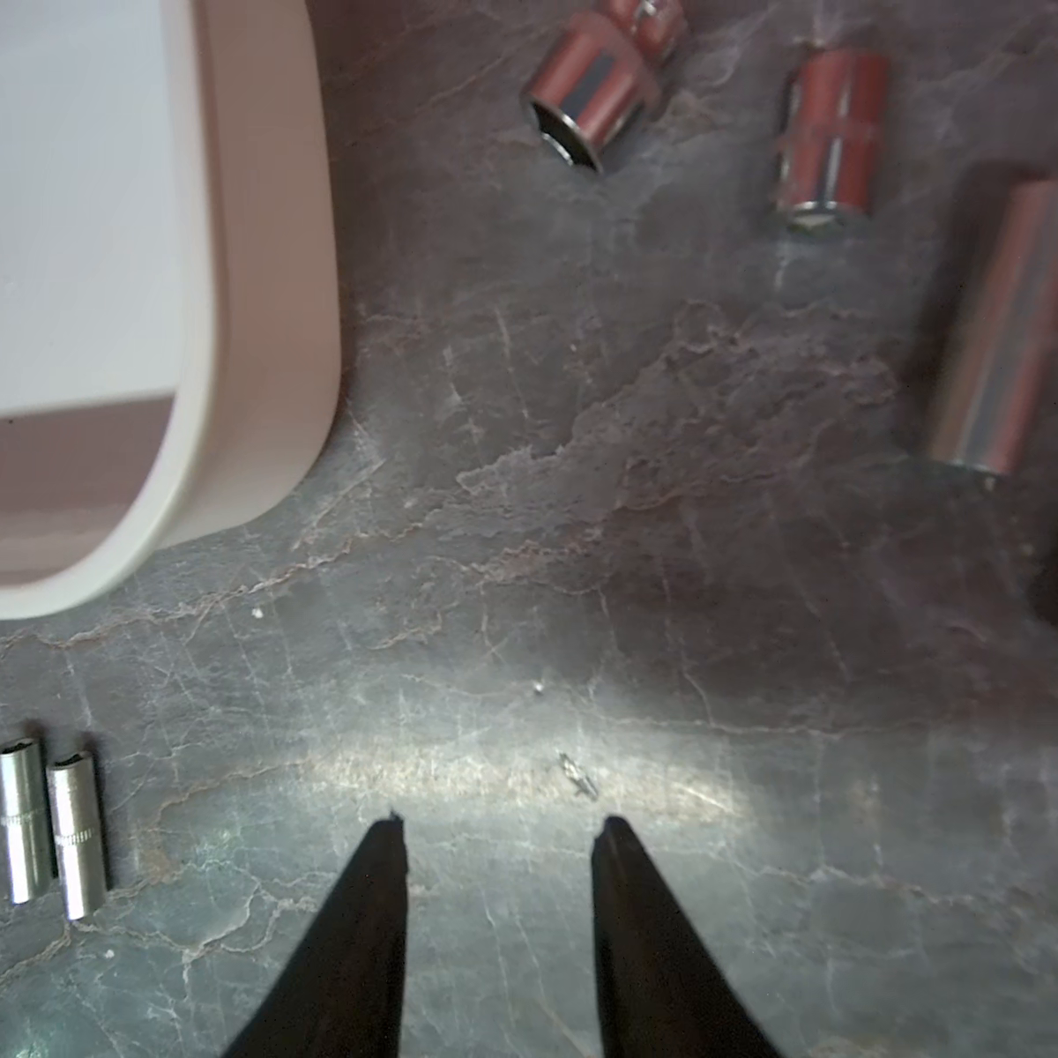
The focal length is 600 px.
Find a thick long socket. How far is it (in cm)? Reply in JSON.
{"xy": [21, 755], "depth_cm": 18.9}
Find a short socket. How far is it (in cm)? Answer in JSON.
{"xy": [74, 802], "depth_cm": 18.3}
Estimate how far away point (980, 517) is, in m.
0.122
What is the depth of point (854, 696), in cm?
13.1
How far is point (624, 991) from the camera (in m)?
0.074
